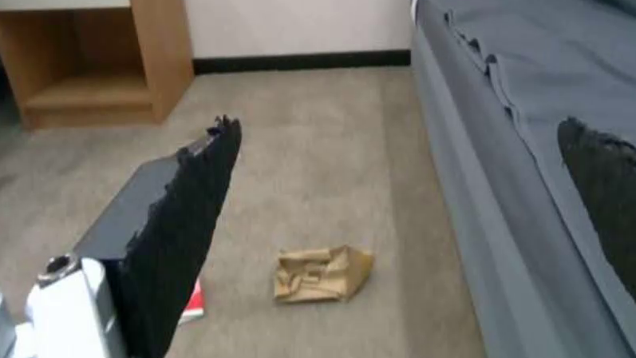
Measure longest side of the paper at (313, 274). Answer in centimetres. about 17.5 cm
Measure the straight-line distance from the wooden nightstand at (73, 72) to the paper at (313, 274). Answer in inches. about 46.1 in
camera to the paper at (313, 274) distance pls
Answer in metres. about 0.699 m
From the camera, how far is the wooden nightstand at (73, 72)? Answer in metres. about 1.328 m
